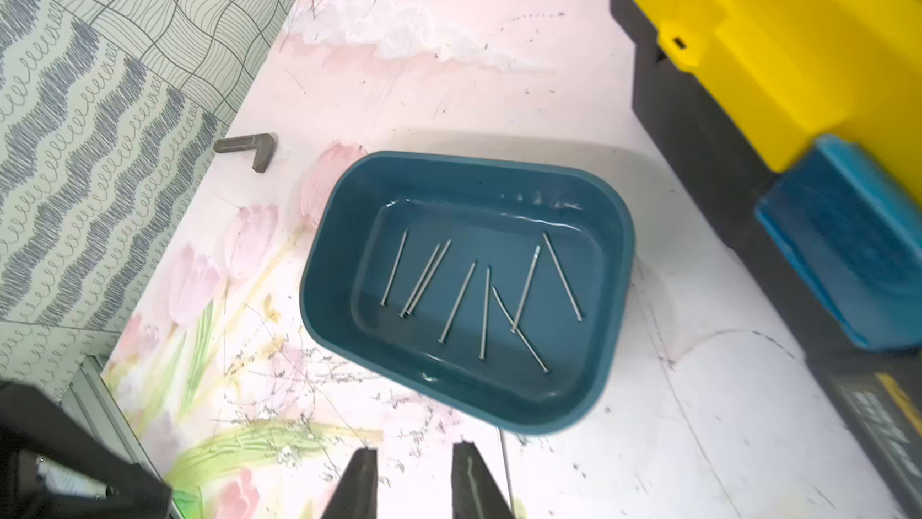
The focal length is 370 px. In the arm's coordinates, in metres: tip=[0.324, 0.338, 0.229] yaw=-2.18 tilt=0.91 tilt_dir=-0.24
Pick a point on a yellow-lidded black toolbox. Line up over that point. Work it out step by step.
Yellow-lidded black toolbox: pixel (774, 44)
Spot straight below the gripper: (513, 432)
Error right in the picture ≈ 0.123 m
Error up in the picture ≈ 0.130 m
Picture right, in the arm's axes = (cos(yaw), sin(yaw)) = (cos(-2.18), sin(-2.18)) = (-0.572, -0.820)
Picture up, in the arm's axes = (-sin(yaw), cos(yaw)) = (0.820, -0.572)
Move = error right × picture right + error up × picture up = 0.123 × (-0.572, -0.820) + 0.130 × (0.820, -0.572) = (0.036, -0.175) m
Goal = tip + move = (0.324, 0.338) + (0.036, -0.175) = (0.360, 0.163) m
Distance to move = √(0.036² + (-0.175)²) = 0.179 m
Lined up before moving (within 0.02 m)? 0.179 ≥ 0.02, so no
